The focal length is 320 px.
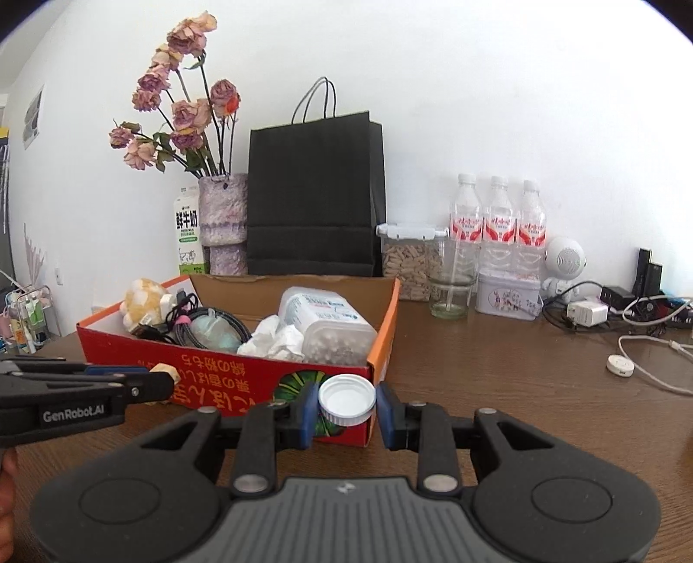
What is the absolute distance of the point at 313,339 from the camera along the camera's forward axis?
0.789 feet

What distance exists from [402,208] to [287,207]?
22.0cm

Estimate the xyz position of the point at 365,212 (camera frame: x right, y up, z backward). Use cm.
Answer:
(2.9, 16.3, -50.9)

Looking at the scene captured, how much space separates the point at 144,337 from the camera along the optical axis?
0.818 ft

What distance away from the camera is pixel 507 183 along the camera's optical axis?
19.71 inches

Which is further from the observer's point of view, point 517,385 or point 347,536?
point 517,385

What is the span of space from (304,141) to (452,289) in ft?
1.185

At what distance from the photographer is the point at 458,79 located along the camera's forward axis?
47.4 centimetres

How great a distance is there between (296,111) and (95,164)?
2.854 feet

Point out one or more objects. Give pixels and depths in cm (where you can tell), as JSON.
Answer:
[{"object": "glass", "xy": [451, 295]}, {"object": "red cardboard box", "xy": [225, 373], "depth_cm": 22.0}, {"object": "white round cap", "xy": [347, 396], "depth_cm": 13.5}, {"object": "white plastic bottle", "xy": [325, 316], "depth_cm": 25.2}]

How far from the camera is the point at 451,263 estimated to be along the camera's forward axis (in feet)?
1.562

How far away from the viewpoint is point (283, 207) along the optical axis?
559 millimetres

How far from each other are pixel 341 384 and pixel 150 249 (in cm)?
95.0

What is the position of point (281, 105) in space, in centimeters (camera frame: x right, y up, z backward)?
(-14.5, 45.6, -59.1)

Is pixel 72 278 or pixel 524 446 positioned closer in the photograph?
pixel 524 446

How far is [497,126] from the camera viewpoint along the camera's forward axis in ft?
1.593

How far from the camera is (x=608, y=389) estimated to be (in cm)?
25.8

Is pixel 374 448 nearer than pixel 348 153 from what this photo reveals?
Yes
